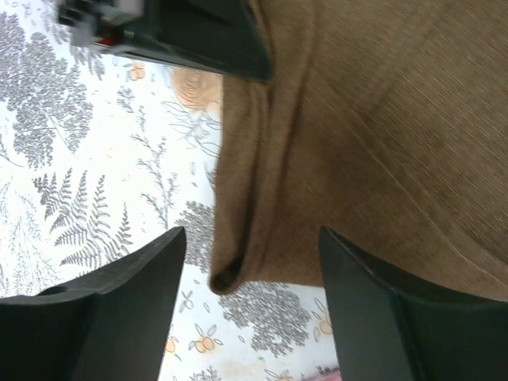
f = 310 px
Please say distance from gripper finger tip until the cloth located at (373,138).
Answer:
8.6 cm
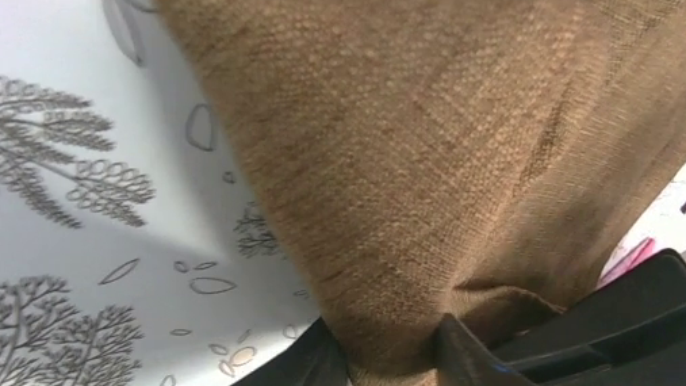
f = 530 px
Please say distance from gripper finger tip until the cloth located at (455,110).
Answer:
7.4 cm
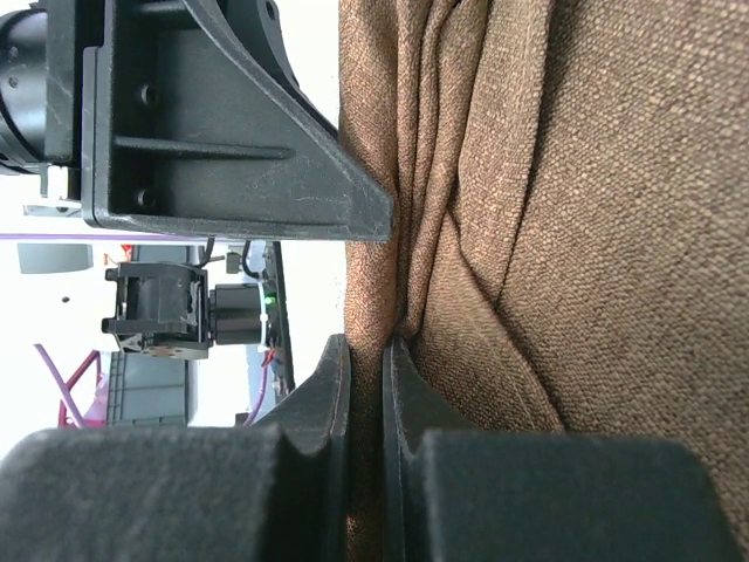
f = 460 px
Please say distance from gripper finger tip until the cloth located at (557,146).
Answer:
8.1 cm
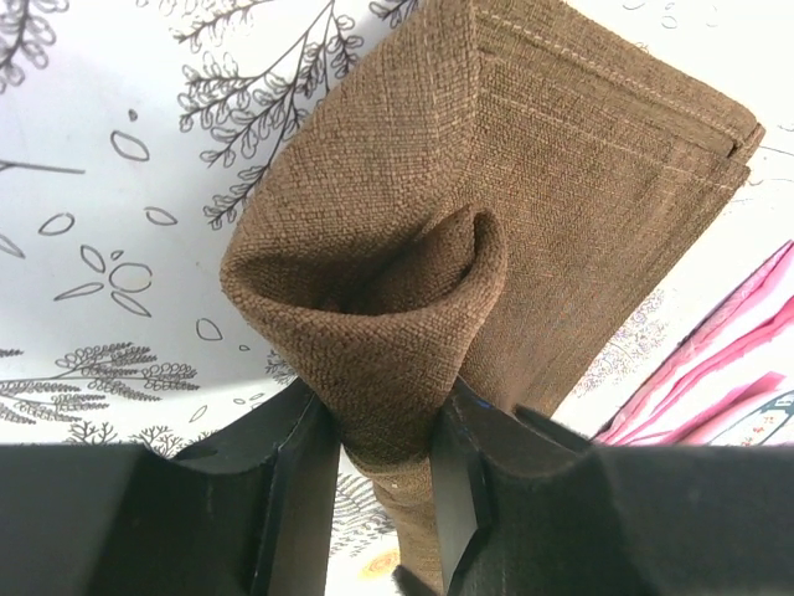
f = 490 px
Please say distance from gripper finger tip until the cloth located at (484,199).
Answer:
5.6 cm
